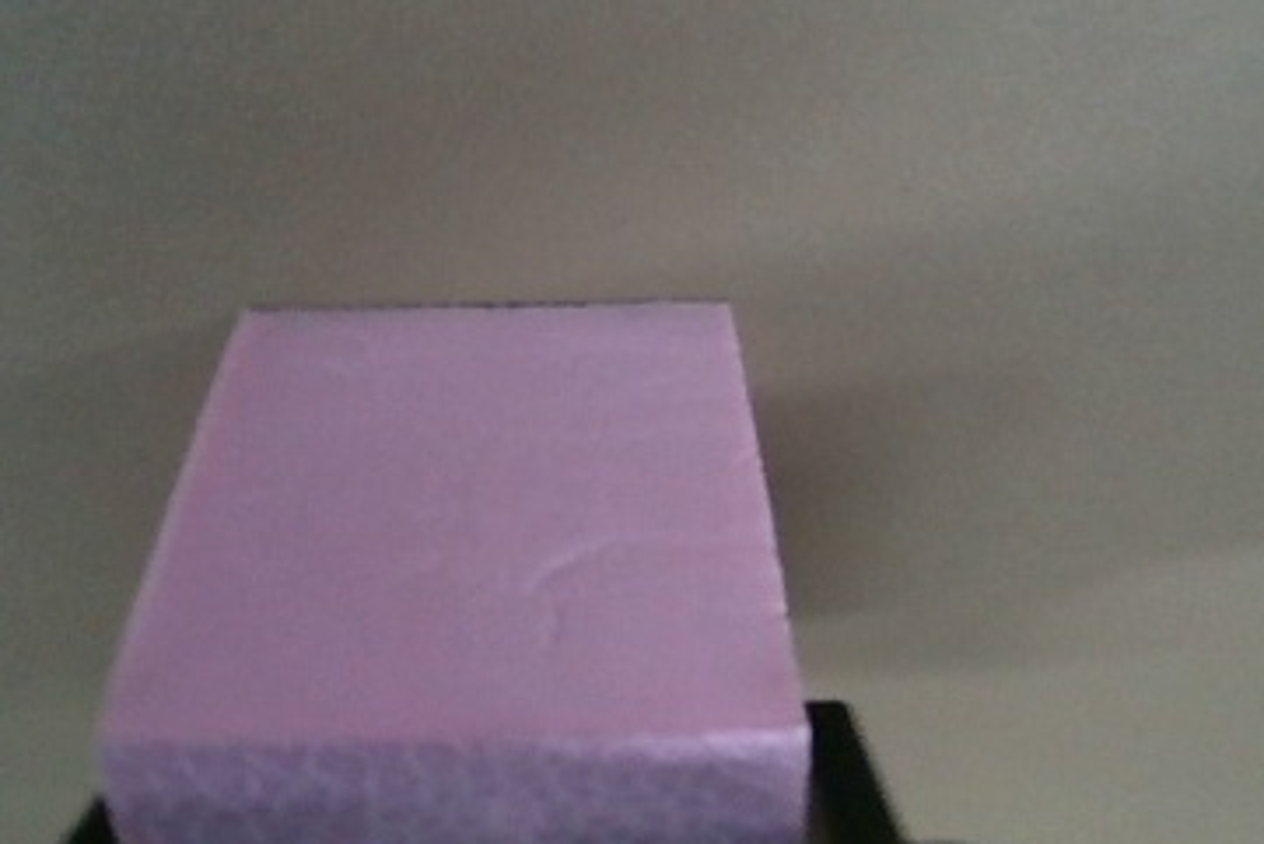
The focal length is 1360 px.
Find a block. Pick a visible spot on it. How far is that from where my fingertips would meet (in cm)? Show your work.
Where the fingertips would meet: at (507, 751), depth: about 16.4 cm
Block: at (453, 733), depth: about 11.2 cm
Forward = object depth - fingertip depth = 11.2 - 16.4 = -5.2 cm
Right of the fingertips: about -0.1 cm
Down from the fingertips: about -2.0 cm
Distance = sqrt(forward^2 + right^2 + down^2) = sqrt((-5.2)^2 + (-0.1)^2 + (-2.0)^2) = 5.6 cm
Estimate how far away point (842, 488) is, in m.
0.178
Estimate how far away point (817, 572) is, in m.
0.186
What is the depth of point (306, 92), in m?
0.148
